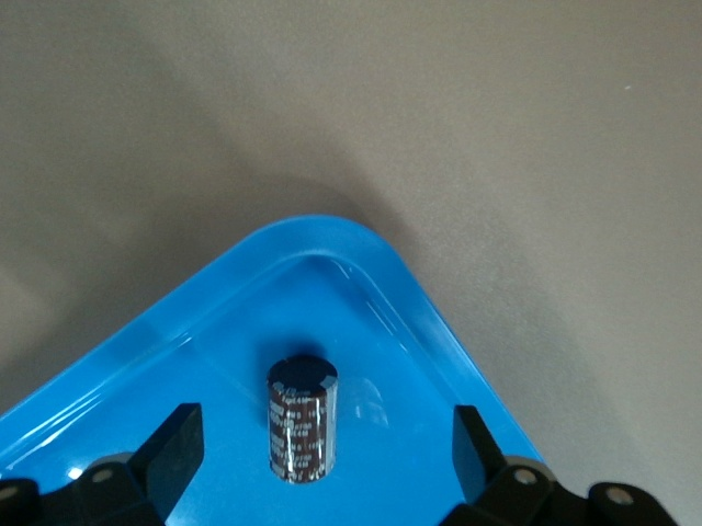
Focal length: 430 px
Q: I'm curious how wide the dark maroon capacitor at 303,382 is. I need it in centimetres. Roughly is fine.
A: ~3 centimetres
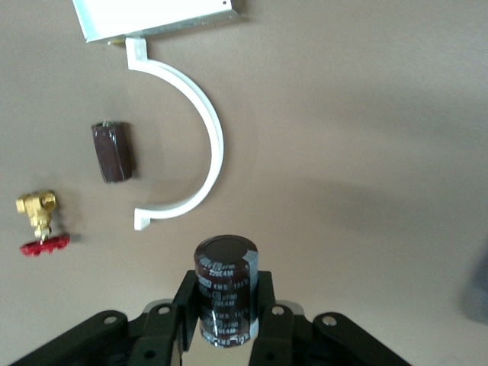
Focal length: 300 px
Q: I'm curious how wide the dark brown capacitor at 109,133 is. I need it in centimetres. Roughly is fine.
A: ~3 centimetres
